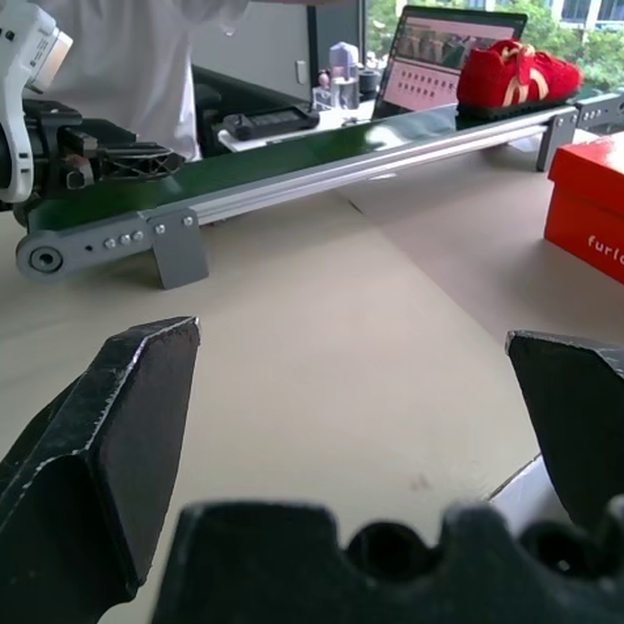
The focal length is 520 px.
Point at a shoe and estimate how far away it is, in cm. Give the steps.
Location: (505, 79)
Edges: (459, 88), (571, 64)
Apparent span = √((571 − 459)² + (88 − 64)²) = 115 px
Actual span ≈ 10.9 cm
Depth = focal length × actual span ÷ apparent span = 520 × 10.9 ÷ 115 = 49.3 cm
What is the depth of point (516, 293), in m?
0.381
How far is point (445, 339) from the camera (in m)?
0.339
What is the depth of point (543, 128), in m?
0.483
